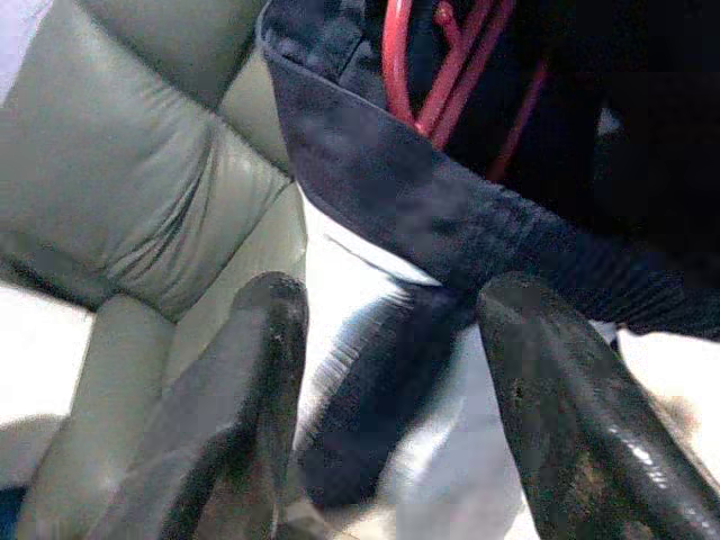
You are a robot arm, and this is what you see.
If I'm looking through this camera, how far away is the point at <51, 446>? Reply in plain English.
The distance from the camera to the point at <51, 446> is 96.8 cm.
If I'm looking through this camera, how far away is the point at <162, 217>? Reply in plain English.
The distance from the camera to the point at <162, 217> is 101.0 cm.
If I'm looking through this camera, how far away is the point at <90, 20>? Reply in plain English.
The distance from the camera to the point at <90, 20> is 91.0 cm.
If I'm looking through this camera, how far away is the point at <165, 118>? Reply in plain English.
The distance from the camera to the point at <165, 118> is 97.6 cm.
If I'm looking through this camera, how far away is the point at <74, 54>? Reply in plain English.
The distance from the camera to the point at <74, 54> is 91.7 cm.
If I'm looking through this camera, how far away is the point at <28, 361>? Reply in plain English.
The distance from the camera to the point at <28, 361> is 96.7 cm.
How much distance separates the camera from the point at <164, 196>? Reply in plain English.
The picture puts the point at <164, 196> at a depth of 99.9 cm.
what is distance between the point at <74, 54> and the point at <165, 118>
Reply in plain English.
The Euclidean distance from the point at <74, 54> to the point at <165, 118> measures 20.3 cm.
